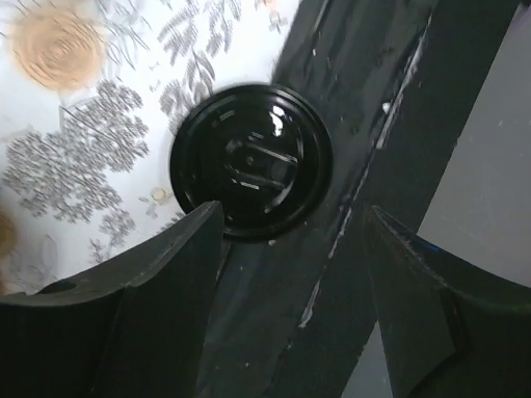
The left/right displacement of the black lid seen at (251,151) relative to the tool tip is 2.5 centimetres to the left.
